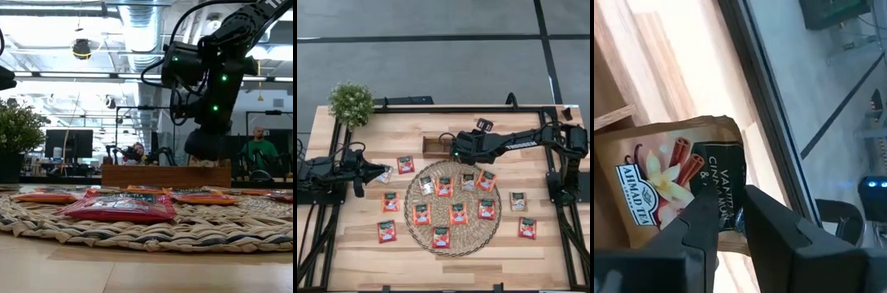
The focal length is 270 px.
1. How far would my fingertips travel in a straight line to get to the beige tea sachet at <676, 183>? Measure in cm. Just the number.
2.3
